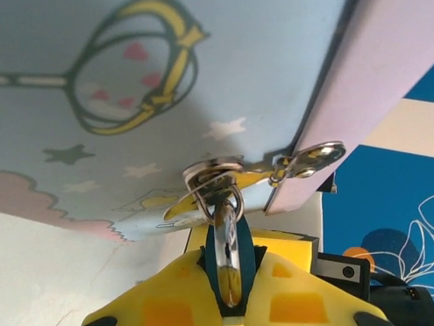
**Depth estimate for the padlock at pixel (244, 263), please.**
3.1 inches

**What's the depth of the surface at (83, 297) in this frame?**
8.9 inches

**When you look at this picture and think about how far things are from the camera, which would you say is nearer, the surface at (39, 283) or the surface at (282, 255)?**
The surface at (282, 255)

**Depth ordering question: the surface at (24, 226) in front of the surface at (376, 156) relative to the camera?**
Yes

